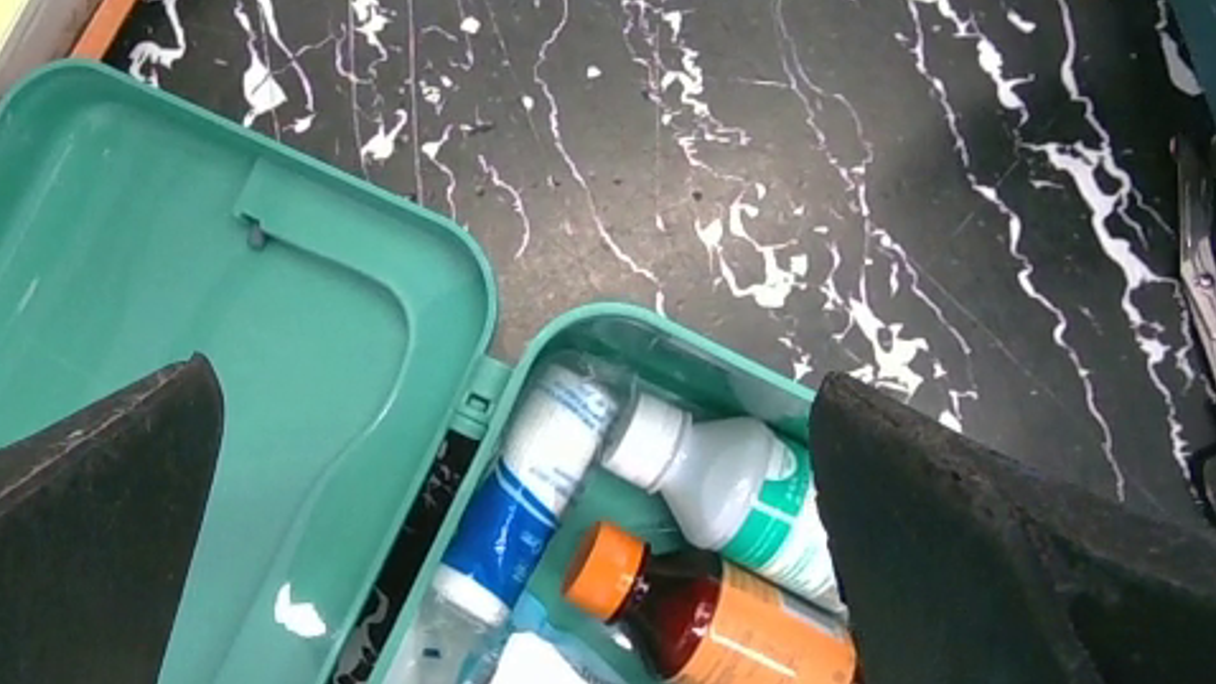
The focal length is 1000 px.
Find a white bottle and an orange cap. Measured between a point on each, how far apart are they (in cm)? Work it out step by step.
White bottle: pixel (733, 484), depth ≈ 31.1 cm
Orange cap: pixel (609, 555), depth ≈ 31.4 cm
Offset across the image ≈ 4.5 cm
Depth offset = 31.4 - 31.1 = 0.3 cm
Total distance = sqrt(offset across the image^2 + depth offset^2) = sqrt(4.5^2 + 0.3^2) = 4.5 cm
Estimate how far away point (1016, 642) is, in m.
0.086
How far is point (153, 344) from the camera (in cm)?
28.1
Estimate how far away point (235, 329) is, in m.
0.277
